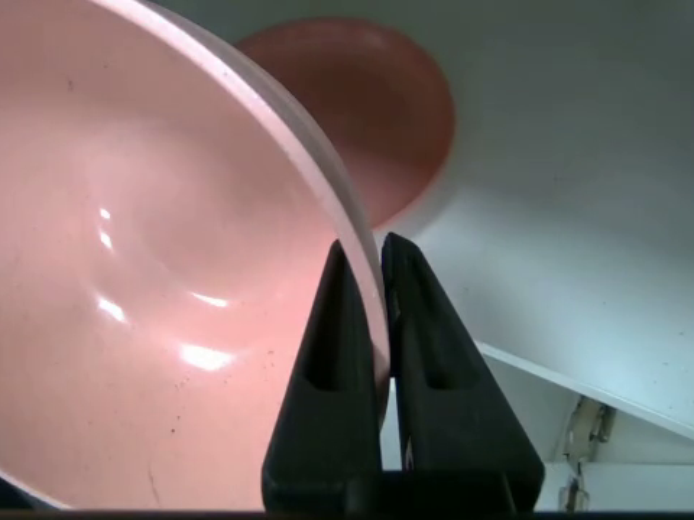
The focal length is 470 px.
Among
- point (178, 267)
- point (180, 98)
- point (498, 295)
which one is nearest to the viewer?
point (180, 98)

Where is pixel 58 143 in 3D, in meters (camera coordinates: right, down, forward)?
(-0.089, -0.036, 0.147)

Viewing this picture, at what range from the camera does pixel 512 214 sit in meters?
0.251

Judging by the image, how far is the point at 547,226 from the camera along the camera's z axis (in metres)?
0.246

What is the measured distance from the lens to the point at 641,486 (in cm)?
27.0

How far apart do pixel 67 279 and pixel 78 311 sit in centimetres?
1.2

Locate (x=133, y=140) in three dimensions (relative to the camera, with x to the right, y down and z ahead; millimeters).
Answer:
(-66, -37, 148)

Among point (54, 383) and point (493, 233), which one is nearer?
point (54, 383)

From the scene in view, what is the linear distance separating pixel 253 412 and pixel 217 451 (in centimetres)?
1.7

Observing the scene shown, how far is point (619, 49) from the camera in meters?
0.279

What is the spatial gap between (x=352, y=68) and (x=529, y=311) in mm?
179

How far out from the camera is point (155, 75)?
12.6 cm

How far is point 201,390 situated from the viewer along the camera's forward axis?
163mm

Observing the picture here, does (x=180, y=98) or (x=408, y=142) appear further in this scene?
(x=408, y=142)

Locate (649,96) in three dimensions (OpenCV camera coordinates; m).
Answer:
(0.168, -0.091, 0.264)

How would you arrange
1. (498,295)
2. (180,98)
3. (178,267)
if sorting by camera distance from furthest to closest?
(498,295), (178,267), (180,98)

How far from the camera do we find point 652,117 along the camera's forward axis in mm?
259

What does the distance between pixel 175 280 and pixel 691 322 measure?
225mm

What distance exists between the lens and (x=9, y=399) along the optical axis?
15.2cm

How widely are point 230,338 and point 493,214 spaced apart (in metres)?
0.156

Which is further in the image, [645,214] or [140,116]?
[645,214]

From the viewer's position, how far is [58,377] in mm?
159

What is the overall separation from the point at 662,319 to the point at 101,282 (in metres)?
0.239
